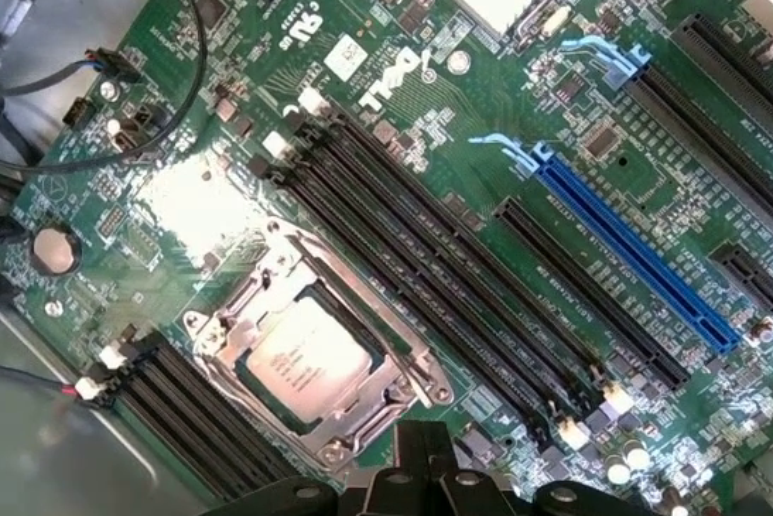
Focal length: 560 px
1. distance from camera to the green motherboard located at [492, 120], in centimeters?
Approximately 20 cm
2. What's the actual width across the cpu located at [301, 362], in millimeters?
Approximately 38 mm
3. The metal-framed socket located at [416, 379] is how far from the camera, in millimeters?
Approximately 218 mm
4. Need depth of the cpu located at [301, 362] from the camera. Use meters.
Approximately 0.22 m
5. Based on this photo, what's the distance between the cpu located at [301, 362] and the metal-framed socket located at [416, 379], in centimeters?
Approximately 5 cm
